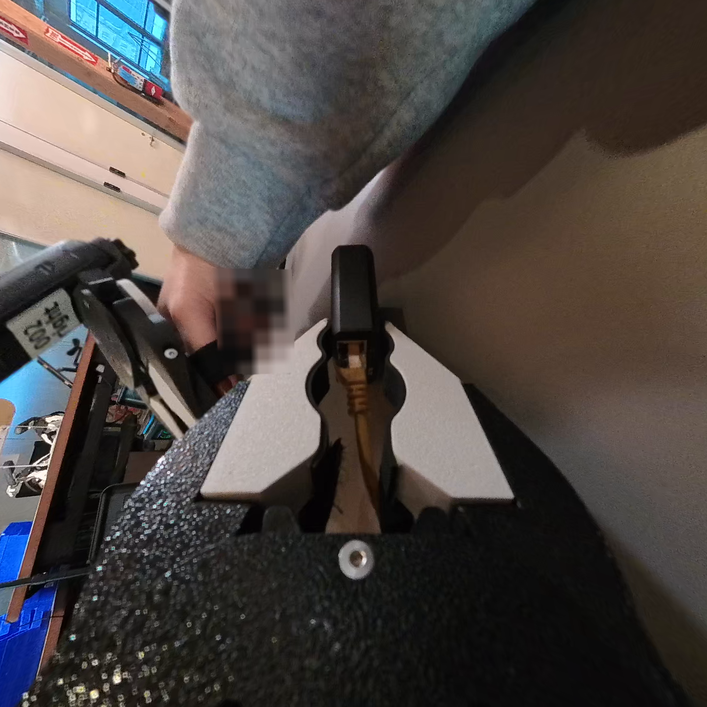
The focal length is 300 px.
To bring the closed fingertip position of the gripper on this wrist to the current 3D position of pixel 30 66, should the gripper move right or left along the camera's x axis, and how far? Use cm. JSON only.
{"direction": "left", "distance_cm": 362.3}

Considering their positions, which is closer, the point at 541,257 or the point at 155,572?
the point at 155,572

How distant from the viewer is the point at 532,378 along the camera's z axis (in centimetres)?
10.8

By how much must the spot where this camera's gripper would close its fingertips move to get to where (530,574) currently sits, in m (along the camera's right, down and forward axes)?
(0.028, 0.053, -0.103)

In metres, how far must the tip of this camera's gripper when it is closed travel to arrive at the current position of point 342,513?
0.11

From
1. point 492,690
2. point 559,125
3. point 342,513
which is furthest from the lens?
point 342,513

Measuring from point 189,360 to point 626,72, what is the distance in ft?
0.71

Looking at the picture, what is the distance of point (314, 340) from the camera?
0.11m

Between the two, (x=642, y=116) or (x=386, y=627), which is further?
(x=642, y=116)

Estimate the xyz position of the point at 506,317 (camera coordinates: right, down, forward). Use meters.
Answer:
(0.061, -0.014, 0.119)

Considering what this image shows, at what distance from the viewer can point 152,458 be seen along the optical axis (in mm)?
428

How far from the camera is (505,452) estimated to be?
0.07m

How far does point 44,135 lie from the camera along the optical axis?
322.9 centimetres

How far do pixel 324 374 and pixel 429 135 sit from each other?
163 mm

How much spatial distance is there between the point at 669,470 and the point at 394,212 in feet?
0.56

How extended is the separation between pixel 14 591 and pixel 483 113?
1.76m

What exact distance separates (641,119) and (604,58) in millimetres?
35

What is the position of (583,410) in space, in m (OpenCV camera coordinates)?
(0.073, 0.018, 0.094)

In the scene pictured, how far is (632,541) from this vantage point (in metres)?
0.08

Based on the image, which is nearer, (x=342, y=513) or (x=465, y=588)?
(x=465, y=588)

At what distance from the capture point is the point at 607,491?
0.283 ft

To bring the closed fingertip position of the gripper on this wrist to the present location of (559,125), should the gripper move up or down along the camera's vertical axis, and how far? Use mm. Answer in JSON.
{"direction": "up", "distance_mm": 74}

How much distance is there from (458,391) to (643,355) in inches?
2.13

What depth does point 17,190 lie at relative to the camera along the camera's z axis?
2990mm

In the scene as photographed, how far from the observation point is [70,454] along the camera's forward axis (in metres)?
1.23

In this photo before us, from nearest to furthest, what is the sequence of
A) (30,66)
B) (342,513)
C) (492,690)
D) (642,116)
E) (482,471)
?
(492,690), (482,471), (642,116), (342,513), (30,66)

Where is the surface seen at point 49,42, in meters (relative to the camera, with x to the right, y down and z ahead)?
(-2.341, -2.392, 2.285)
